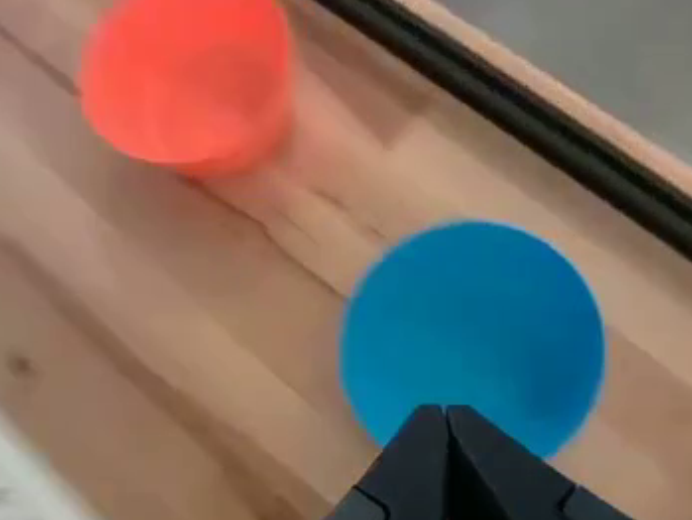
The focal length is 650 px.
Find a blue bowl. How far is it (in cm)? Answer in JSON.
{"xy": [474, 334], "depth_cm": 33.4}
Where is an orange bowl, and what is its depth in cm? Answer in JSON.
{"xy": [189, 54], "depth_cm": 38.6}
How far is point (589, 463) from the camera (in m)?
0.32
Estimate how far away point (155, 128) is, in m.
0.38
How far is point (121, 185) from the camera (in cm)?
38.2
